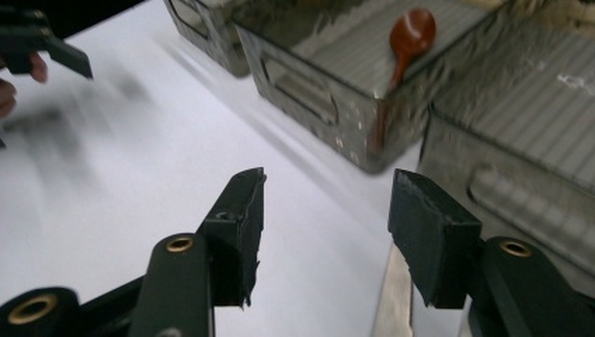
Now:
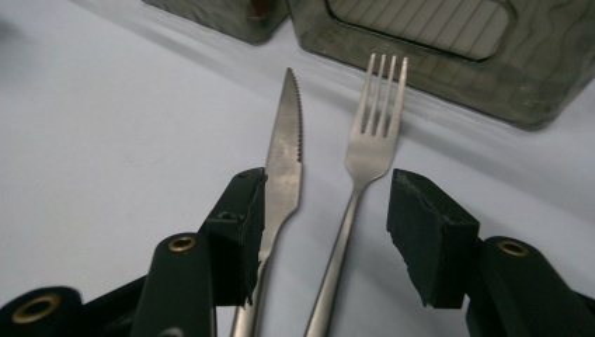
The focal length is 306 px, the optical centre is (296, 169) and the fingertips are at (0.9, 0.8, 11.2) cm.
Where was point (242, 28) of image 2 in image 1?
[360, 157]
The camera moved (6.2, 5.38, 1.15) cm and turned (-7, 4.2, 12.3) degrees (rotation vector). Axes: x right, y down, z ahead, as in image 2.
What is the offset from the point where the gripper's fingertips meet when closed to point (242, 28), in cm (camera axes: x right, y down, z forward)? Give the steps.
Same point in image 1: (360, 157)
Lens distortion: small
Without the rotation = (360, 157) rotated by (7, -4.2, -12.3) degrees = (330, 109)
Parallax in x = 330 − 242 = 88 px
Pixels from centre = 330 − 296 = 34 px
Depth = (focal length × move right − pixels from centre × move ahead) ÷ parallax = (306 × 6.2 − 34 × 1.15) ÷ 88 = (1897.2 − 39.1) ÷ 88 = 1858.1 ÷ 88 = 21.1 cm
Right of the camera = (x − centre x) × depth ÷ focal length = (242 − 296) × 21.1 ÷ 306 = -3.7 cm
Down from the camera = (y − centre y) × depth ÷ focal length = (28 − 169) × 21.1 ÷ 306 = -9.7 cm
From the fingertips = (right, down, depth) − fingertips = (-3.7, -9.7, 21.1) − (0.9, 0.8, 11.2) = (-4.6, -10.5, 9.9) cm
Between the fingers? no
